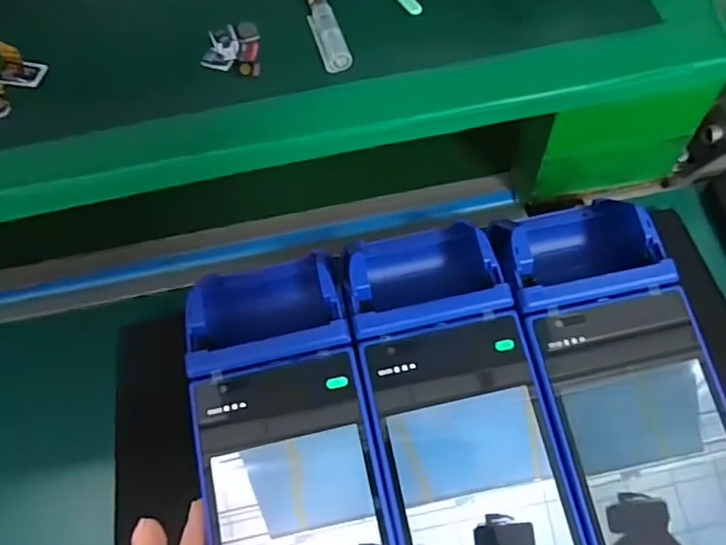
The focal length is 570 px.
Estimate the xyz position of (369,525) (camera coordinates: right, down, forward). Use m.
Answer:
(0.003, 0.112, 0.252)

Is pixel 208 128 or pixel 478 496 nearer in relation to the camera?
pixel 478 496

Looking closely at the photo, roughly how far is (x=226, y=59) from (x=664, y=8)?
229 millimetres

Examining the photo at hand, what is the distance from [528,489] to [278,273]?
0.172 meters

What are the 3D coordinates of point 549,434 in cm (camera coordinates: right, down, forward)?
(8.6, 7.5, 26.0)

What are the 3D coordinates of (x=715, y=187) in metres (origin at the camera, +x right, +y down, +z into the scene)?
(0.222, -0.053, 0.352)

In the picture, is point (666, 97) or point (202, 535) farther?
point (666, 97)

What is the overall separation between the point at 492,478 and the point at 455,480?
0.055 ft

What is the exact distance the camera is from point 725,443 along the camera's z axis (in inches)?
9.95

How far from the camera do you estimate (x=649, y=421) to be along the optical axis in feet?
0.841

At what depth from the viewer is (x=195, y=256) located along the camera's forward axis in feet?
1.312

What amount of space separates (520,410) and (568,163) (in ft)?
0.508

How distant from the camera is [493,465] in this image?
0.259 metres

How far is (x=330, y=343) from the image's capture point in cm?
27.9

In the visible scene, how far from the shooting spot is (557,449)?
0.257m

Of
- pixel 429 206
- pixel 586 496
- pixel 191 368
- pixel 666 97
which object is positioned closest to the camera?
pixel 586 496

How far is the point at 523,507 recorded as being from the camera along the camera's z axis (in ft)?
0.823

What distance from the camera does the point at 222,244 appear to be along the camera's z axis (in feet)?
1.298

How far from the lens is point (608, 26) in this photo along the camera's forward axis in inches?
12.36

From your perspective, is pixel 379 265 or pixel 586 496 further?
pixel 379 265

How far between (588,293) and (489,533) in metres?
0.123

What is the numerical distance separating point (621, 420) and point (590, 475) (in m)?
0.029

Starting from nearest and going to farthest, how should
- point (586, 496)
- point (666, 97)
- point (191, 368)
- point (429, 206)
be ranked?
point (586, 496) → point (191, 368) → point (666, 97) → point (429, 206)
